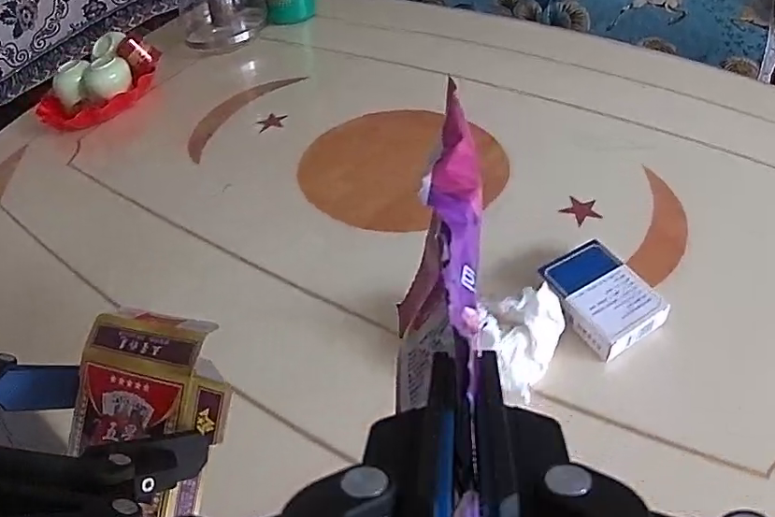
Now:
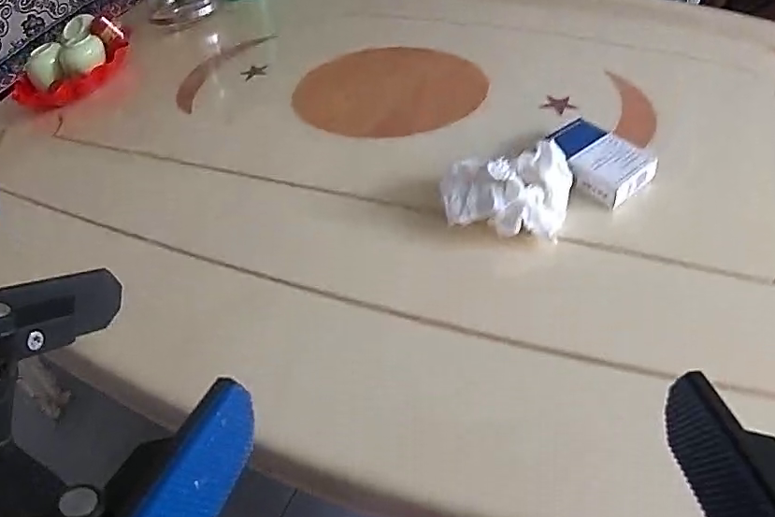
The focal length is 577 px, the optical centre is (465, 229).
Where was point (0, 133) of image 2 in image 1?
[23, 148]
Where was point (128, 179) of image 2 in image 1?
[122, 235]
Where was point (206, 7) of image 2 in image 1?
[242, 34]
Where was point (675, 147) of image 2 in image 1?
[697, 283]
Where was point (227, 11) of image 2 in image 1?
[264, 39]
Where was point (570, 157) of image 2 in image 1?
[567, 297]
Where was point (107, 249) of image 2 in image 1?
[81, 309]
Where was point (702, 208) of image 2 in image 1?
[710, 370]
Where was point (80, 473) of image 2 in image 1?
hidden
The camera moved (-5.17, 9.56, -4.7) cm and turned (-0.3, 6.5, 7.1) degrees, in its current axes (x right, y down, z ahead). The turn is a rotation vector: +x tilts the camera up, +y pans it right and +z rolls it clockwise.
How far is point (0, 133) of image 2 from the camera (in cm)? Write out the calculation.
In image 1: (23, 148)
Lens distortion: too large to triangulate
Estimated depth: about 58.9 cm
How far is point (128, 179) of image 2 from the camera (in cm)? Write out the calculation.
In image 1: (122, 235)
Lens distortion: too large to triangulate
Estimated depth: about 49.2 cm
